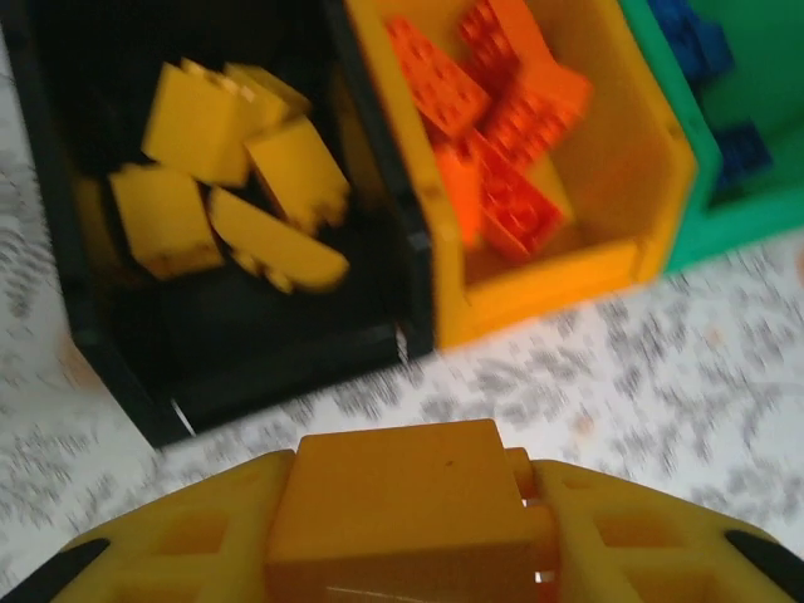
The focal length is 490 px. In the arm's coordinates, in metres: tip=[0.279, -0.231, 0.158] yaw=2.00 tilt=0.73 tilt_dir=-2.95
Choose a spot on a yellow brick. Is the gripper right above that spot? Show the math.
Yellow brick: pixel (396, 483)
Going straight down, the gripper lands at: (415, 481)
Error right in the picture ≈ -0.007 m
Error up in the picture ≈ 0.002 m
Picture right, in the arm's axes = (cos(yaw), sin(yaw)) = (cos(2.00), sin(2.00)) = (-0.416, 0.909)
Picture up, in the arm's axes = (-sin(yaw), cos(yaw)) = (-0.909, -0.416)
Move = error right * picture right + error up * picture up = -0.007 * (-0.416, 0.909) + 0.002 * (-0.909, -0.416) = (0.001, -0.007) m
Target = tip + move = (0.279, -0.231) + (0.001, -0.007) = (0.280, -0.238) m
Length of the move = sqrt(0.001^2 + (-0.007)^2) = 0.007 m
Lined up (within 0.02 m)? 0.007 < 0.02, so yes
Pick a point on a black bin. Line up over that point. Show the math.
Black bin: pixel (253, 369)
Going straight down, the gripper lands at: (415, 481)
Error right in the picture ≈ -0.042 m
Error up in the picture ≈ 0.033 m
Picture right, in the arm's axes = (cos(yaw), sin(yaw)) = (cos(2.00), sin(2.00)) = (-0.416, 0.909)
Picture up, in the arm's axes = (-sin(yaw), cos(yaw)) = (-0.909, -0.416)
Move = error right * picture right + error up * picture up = -0.042 * (-0.416, 0.909) + 0.033 * (-0.909, -0.416) = (-0.013, -0.052) m
Target = tip + move = (0.279, -0.231) + (-0.013, -0.052) = (0.266, -0.283) m
Length of the move = sqrt((-0.013)^2 + (-0.052)^2) = 0.054 m
Lined up before moving (within 0.02 m)? 0.054 >= 0.02, so no
